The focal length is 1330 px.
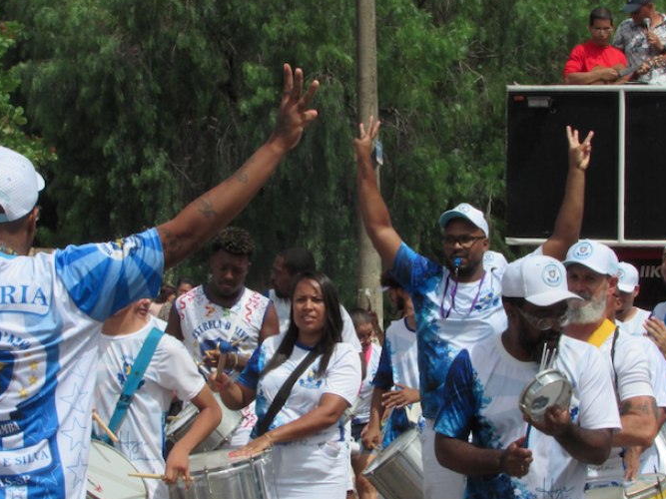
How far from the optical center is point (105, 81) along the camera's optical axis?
2255 centimetres

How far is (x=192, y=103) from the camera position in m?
22.9

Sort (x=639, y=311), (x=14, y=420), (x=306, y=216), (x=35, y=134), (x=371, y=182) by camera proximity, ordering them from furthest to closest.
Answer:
1. (x=35, y=134)
2. (x=306, y=216)
3. (x=639, y=311)
4. (x=371, y=182)
5. (x=14, y=420)

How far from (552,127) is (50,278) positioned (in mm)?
8259

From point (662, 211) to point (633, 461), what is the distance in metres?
5.51

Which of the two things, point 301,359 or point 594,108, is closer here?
point 301,359

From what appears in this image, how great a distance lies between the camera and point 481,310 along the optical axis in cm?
690

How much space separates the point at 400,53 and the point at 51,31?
269 inches

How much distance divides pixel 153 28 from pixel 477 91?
5.91 meters

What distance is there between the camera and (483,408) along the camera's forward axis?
4887mm

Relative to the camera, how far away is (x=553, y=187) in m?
11.8

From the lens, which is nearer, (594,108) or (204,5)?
(594,108)

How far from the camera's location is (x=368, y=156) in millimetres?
6871

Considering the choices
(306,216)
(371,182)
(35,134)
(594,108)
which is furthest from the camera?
(35,134)

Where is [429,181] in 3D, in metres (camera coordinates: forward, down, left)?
(22.23, -1.14, -1.62)

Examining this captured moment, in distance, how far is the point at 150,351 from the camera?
6829mm

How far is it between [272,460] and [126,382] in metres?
1.01

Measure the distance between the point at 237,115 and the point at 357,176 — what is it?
51.2ft

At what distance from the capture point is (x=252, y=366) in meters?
7.78

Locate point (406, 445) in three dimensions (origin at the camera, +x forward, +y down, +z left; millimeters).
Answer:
(7621, 1125, -424)

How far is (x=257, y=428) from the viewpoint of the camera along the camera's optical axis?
25.0 ft

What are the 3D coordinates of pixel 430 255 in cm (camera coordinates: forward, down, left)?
(2358, 12, -174)
